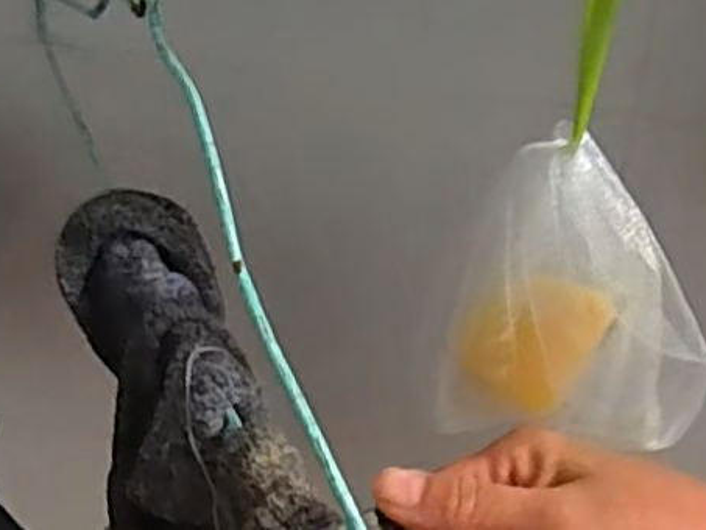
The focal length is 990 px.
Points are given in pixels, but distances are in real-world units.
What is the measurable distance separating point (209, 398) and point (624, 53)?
8.92 inches

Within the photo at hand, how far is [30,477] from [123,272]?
320 mm

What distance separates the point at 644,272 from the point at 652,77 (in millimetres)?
146

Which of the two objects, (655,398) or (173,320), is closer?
(655,398)

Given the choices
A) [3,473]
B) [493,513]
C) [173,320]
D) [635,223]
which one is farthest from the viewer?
[3,473]

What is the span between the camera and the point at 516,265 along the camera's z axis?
0.303 m

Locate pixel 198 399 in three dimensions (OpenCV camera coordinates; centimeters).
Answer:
(-5.4, 4.7, 34.7)

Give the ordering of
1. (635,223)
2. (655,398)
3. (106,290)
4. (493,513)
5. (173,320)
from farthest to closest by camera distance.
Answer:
(106,290)
(173,320)
(655,398)
(635,223)
(493,513)

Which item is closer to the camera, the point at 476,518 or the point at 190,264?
the point at 476,518

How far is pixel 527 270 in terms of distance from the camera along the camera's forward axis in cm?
30.2

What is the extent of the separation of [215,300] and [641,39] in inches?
8.25

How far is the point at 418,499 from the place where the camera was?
28.6cm

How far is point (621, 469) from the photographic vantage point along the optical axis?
28.4 cm

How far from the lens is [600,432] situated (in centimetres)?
35.6

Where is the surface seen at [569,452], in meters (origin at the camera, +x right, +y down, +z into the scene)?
(0.064, 0.056, 0.294)

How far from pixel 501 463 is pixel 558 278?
60 mm

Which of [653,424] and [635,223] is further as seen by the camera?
[653,424]

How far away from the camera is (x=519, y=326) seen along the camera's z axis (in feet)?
1.015

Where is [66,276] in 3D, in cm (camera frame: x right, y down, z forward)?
(-11.7, 0.5, 40.5)

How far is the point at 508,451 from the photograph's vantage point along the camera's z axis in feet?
1.001

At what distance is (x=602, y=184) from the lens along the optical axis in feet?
0.982

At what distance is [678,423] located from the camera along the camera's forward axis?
13.56 inches
